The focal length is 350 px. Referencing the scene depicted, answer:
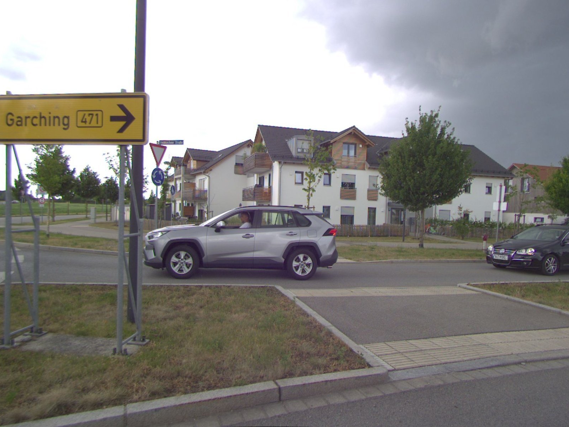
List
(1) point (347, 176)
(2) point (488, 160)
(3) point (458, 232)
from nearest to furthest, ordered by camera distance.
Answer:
(3) point (458, 232)
(1) point (347, 176)
(2) point (488, 160)

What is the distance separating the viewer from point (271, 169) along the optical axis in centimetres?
3250

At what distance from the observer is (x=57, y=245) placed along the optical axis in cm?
1147

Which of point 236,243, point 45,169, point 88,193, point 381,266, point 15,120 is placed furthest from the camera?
point 88,193

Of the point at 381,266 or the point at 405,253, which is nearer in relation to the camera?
the point at 381,266

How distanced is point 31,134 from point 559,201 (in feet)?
87.6

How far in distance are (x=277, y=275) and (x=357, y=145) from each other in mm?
26834

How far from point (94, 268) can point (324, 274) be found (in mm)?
5430

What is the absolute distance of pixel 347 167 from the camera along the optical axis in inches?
1292

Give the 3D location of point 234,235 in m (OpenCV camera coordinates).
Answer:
(-1.11, 0.47, 7.73)

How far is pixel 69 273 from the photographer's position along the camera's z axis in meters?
7.25

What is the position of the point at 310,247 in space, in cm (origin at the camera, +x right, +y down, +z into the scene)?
(59, 75, 808)

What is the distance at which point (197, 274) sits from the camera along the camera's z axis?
25.6 ft

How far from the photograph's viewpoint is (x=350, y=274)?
8781 mm

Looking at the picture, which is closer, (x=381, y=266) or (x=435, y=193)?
(x=381, y=266)

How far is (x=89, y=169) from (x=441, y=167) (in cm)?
4290

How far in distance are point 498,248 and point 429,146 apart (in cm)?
725

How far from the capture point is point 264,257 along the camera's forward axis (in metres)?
7.83

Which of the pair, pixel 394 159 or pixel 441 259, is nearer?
pixel 441 259

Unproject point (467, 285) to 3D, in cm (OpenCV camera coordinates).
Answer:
(386, 147, 750)

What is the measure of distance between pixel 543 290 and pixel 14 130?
9051 mm

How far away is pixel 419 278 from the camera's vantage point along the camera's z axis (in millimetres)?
8549

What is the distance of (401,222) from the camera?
30619 mm
